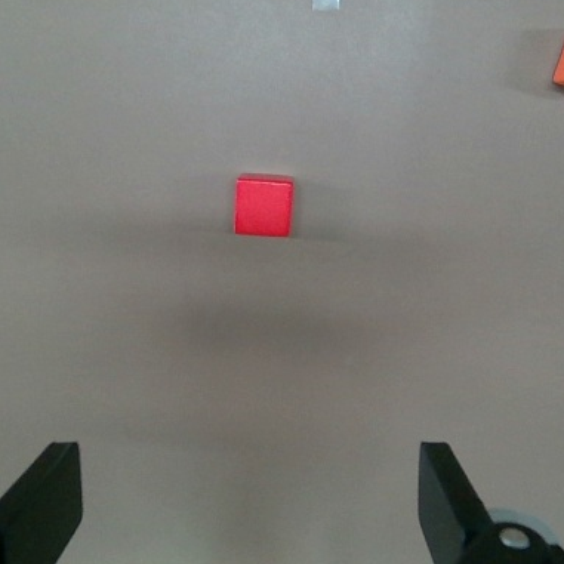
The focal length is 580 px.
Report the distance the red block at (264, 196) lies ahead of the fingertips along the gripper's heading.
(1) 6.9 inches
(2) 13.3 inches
(2)
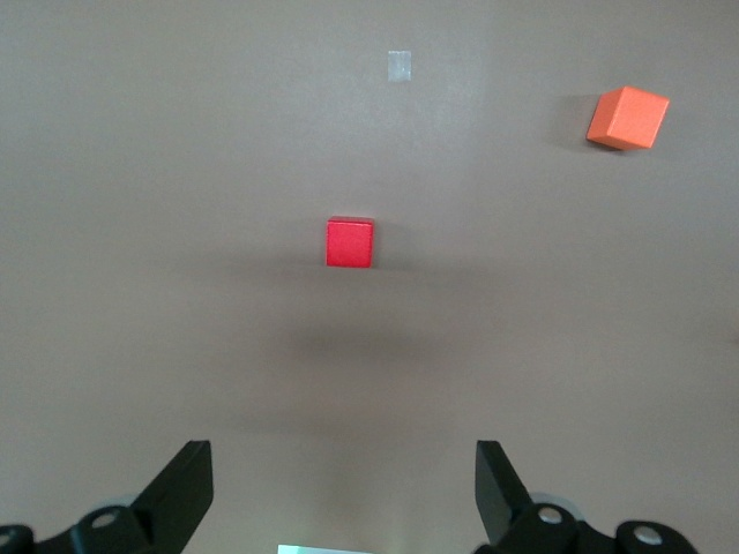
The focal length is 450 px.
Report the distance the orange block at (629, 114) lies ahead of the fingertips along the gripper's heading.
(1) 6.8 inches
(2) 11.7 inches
(2)
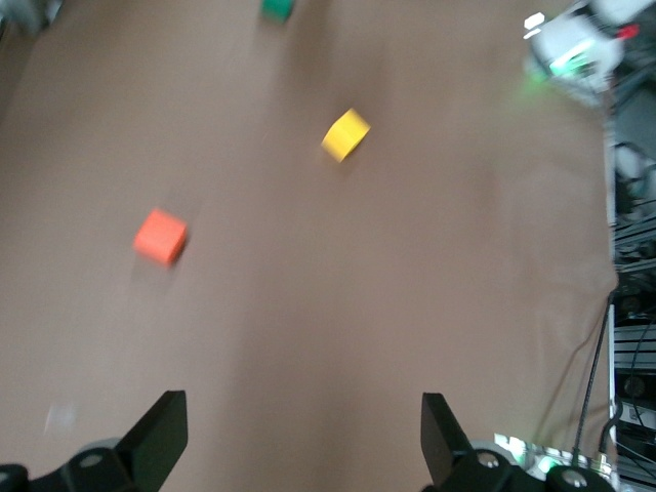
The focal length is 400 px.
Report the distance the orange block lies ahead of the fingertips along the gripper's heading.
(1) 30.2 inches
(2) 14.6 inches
(2)
